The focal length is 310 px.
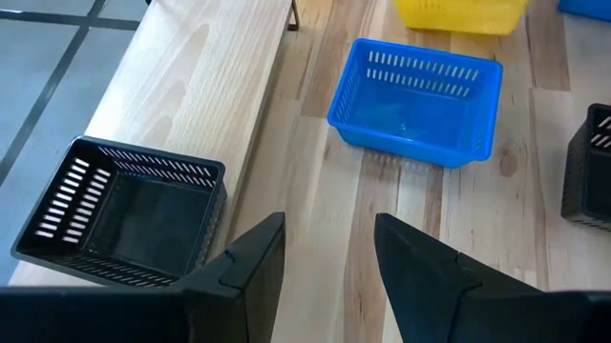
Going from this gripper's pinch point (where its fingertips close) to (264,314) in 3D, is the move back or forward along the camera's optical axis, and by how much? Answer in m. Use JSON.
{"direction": "back", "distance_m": 0.036}

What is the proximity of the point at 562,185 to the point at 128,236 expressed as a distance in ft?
1.501

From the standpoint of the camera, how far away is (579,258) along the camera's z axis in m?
0.291

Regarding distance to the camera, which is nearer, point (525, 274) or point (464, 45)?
point (525, 274)

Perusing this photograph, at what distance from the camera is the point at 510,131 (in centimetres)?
34.5

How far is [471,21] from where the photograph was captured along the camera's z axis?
0.372m

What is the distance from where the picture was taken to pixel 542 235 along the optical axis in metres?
0.303

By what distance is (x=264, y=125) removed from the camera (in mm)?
383

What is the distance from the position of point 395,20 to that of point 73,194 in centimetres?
43.6

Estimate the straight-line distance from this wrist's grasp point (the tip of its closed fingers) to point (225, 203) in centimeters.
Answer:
22.0

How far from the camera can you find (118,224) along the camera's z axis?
1.081 ft

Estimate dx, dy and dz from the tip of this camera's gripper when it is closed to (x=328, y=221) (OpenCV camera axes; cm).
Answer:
(1.3, 3.1, 22.3)

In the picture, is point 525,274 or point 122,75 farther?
point 122,75

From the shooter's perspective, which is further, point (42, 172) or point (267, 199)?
point (42, 172)

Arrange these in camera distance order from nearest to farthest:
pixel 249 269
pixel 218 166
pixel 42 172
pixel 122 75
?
pixel 249 269, pixel 218 166, pixel 122 75, pixel 42 172

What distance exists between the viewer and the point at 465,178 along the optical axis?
1.091 feet

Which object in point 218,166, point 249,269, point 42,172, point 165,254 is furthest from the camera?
point 42,172

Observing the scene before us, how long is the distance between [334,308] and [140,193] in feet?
0.788

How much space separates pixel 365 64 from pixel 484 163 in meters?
0.175

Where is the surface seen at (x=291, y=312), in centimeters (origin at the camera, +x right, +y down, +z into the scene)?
(-1.6, 13.6, 30.4)

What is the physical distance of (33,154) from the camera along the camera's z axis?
1284 millimetres

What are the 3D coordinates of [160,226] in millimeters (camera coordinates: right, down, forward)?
(-155, 54, 325)

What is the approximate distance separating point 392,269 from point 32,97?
186.1cm

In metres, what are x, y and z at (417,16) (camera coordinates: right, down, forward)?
(0.139, -0.201, 0.389)

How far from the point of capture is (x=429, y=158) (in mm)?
325

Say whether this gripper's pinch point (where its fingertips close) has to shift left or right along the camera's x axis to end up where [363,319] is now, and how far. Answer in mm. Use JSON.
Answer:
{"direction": "right", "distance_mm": 43}

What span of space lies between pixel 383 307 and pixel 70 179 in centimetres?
32.3
